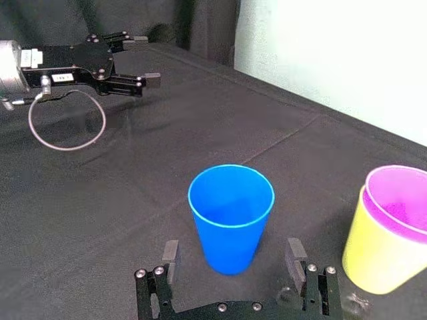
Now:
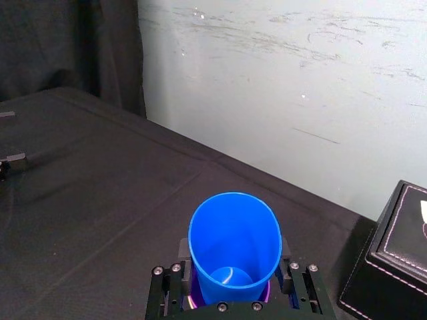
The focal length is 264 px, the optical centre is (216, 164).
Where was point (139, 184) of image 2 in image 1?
[248, 126]
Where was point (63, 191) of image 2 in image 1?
[174, 125]
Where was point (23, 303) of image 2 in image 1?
[155, 210]
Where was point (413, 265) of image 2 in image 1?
out of view
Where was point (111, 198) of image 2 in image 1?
[222, 135]
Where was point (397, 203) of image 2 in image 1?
out of view
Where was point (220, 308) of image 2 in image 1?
on the gripper
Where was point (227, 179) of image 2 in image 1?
[342, 130]
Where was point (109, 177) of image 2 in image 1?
[216, 117]
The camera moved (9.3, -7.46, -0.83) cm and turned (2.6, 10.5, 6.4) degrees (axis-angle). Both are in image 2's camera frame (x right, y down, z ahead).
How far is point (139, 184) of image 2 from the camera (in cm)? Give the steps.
Same point in image 1: (248, 126)
Lens distortion: small
Corrected for the turn = (248, 126) rotated by (-2.6, -10.5, -6.4) degrees = (196, 138)
Parallax in x = 196 − 139 = 57 px
Pixels from centre = 196 − 216 = -20 px
Depth = (focal length × move right − pixels from centre × move ahead) / parallax = (264 × 9.3 − (-20) × (-0.83)) / 57 = (2455.2 − 16.6) / 57 = 2438.6 / 57 = 42.8 cm
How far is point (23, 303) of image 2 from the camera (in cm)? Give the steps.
Same point in image 1: (155, 210)
Lens distortion: small
Corrected for the turn = (155, 210) rotated by (-2.6, -10.5, -6.4) degrees = (107, 235)
Parallax in x = 107 − 23 = 84 px
Pixels from centre = 107 − 216 = -109 px
Depth = (focal length × move right − pixels from centre × move ahead) / parallax = (264 × 9.3 − (-109) × (-0.83)) / 84 = (2455.2 − 90.47) / 84 = 2364.73 / 84 = 28.2 cm
